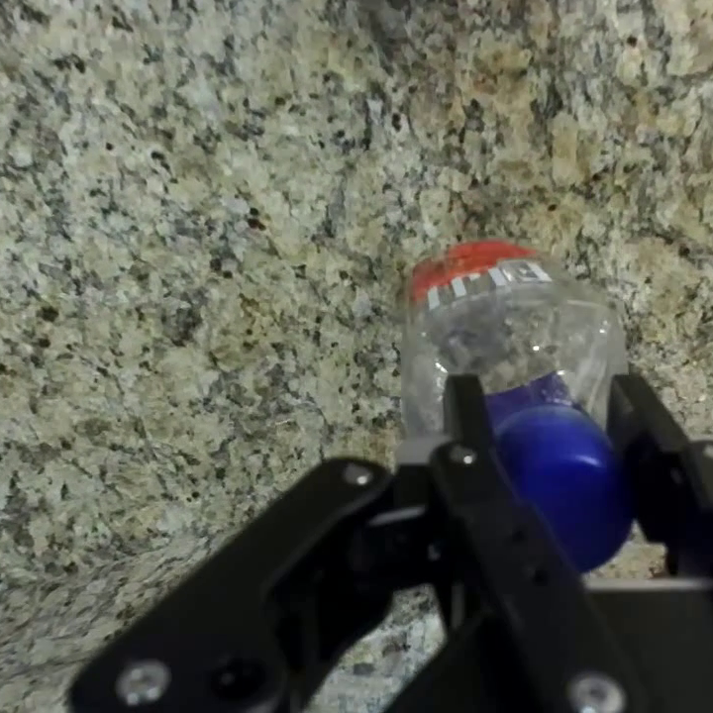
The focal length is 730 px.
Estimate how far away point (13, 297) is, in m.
0.33
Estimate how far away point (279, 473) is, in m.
0.37
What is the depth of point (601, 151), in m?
0.32
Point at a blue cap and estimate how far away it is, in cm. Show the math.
Location: (560, 461)
Endpoints: (522, 410), (622, 542)
Span in the image = √((622 - 522)² + (542 - 410)²) = 166 px
Physical span ≈ 3.3 cm
Depth = focal length · physical span / span in the image = 730 · 3.3 / 166 = 14.5 cm
